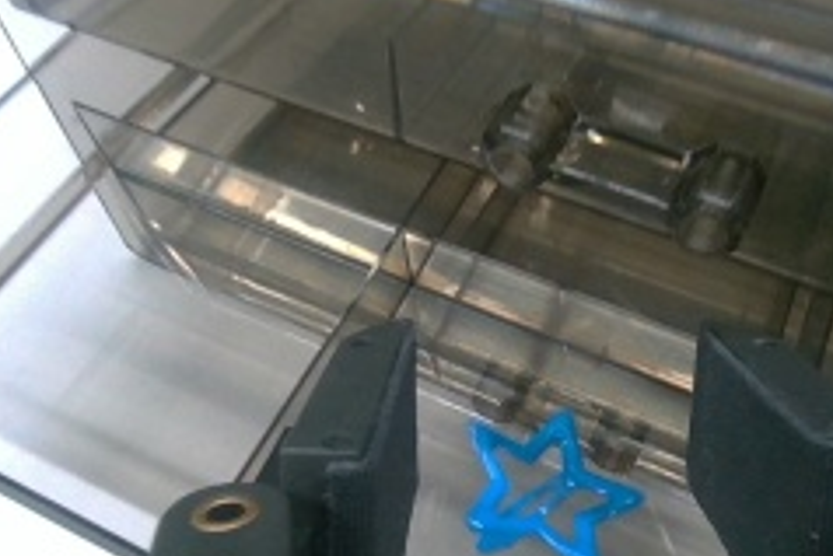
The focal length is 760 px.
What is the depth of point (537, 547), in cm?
15.4
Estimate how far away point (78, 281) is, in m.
0.188
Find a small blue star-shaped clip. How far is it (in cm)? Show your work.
Location: (505, 526)
Edge pixels: (484, 493), (642, 493)
Span in pixels = 642 − 484 = 158 px
Physical span ≈ 3.3 cm
Depth = focal length × physical span / span in pixels = 760 × 3.3 / 158 = 15.9 cm
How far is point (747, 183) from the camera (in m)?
0.089
